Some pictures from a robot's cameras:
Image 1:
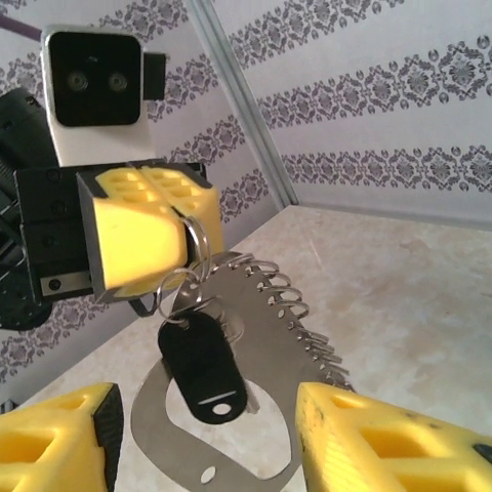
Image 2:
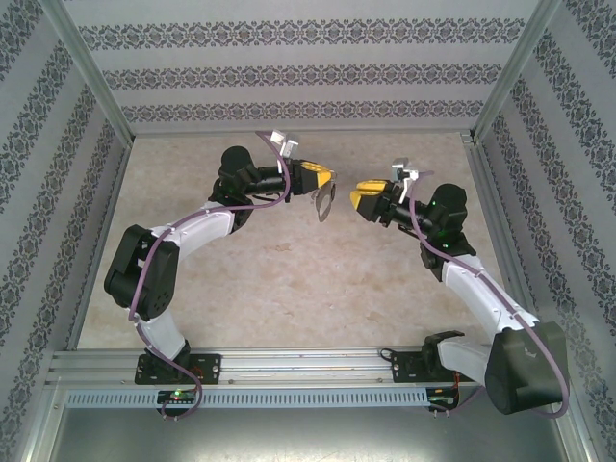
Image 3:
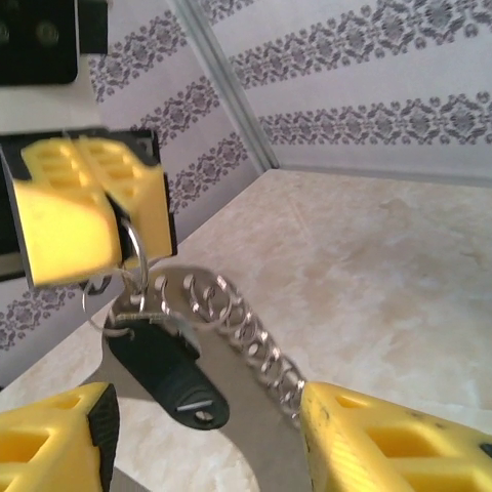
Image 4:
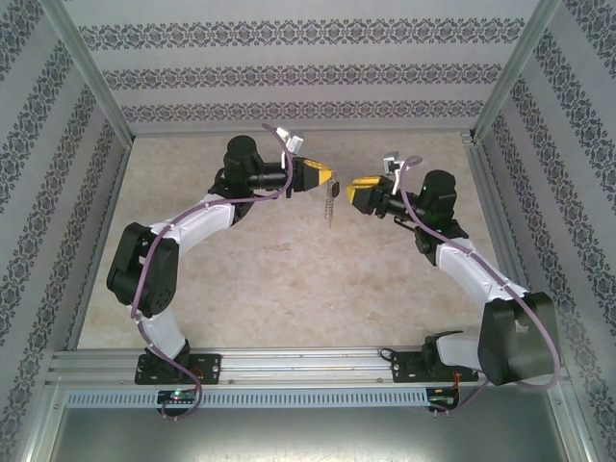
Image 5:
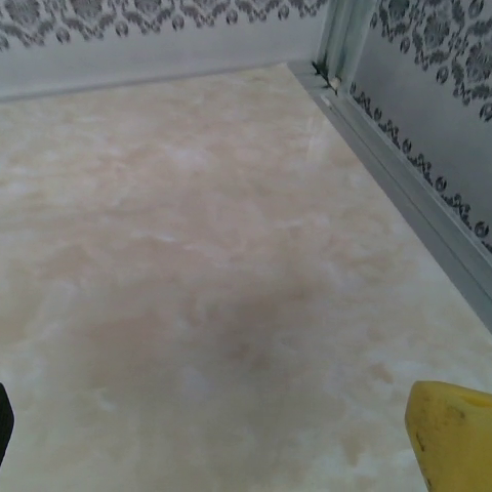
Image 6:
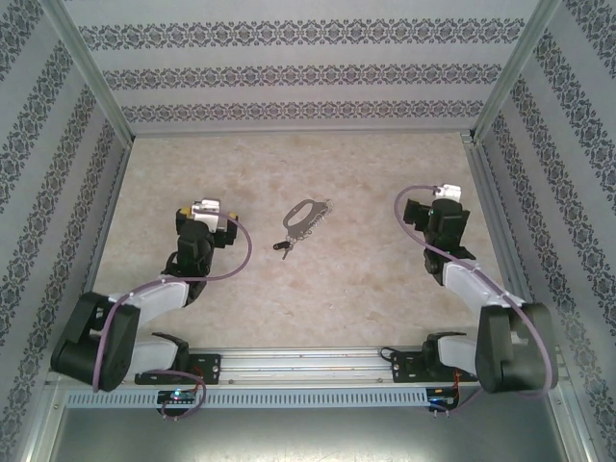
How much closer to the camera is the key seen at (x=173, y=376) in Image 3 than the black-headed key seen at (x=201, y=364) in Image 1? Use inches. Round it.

1 in.

